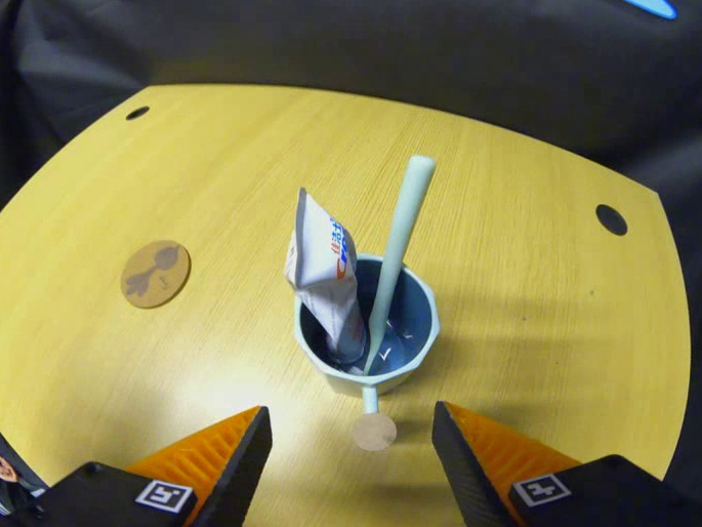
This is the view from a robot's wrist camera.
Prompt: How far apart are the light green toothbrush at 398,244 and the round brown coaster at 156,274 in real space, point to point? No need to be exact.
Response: 256 millimeters.

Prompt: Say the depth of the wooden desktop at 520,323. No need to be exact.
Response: 265 millimeters.

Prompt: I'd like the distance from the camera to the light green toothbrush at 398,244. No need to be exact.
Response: 171 millimeters.

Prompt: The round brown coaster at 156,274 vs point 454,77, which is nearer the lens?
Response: The round brown coaster at 156,274.

